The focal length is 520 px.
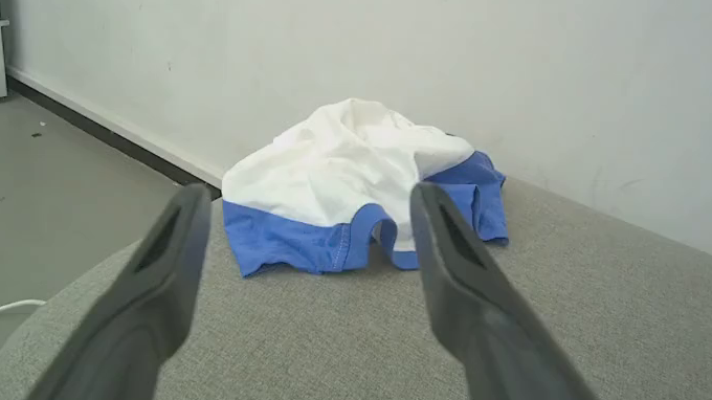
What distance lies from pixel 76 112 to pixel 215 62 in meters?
0.56

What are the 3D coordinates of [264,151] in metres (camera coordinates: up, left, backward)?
(0.044, 0.083, -0.466)

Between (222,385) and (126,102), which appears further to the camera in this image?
(126,102)

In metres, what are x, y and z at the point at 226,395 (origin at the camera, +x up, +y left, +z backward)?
(-0.110, 0.074, -0.308)

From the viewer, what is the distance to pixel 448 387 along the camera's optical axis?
0.32 m

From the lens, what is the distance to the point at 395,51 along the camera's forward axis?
0.78 m

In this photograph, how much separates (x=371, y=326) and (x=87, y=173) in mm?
1043

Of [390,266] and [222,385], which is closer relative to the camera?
[222,385]

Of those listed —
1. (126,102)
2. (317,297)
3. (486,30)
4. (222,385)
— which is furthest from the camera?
(126,102)

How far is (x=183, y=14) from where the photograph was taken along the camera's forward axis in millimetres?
978

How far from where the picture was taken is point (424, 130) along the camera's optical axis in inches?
18.17

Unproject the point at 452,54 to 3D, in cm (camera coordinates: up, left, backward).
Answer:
(20.8, -14.0, -73.6)

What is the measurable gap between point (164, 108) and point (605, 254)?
37.06 inches

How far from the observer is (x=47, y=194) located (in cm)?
107.4

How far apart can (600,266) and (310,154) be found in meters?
0.26

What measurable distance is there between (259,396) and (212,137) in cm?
83.5

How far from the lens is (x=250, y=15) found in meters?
0.89

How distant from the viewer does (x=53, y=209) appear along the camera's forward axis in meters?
1.03

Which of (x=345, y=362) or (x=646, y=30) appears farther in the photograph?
(x=646, y=30)

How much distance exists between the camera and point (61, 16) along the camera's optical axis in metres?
1.19

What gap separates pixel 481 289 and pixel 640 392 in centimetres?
30.7

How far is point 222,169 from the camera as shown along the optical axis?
1.09 meters

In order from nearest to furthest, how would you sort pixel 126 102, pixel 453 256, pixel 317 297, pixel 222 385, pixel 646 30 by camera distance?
pixel 453 256 → pixel 222 385 → pixel 317 297 → pixel 646 30 → pixel 126 102
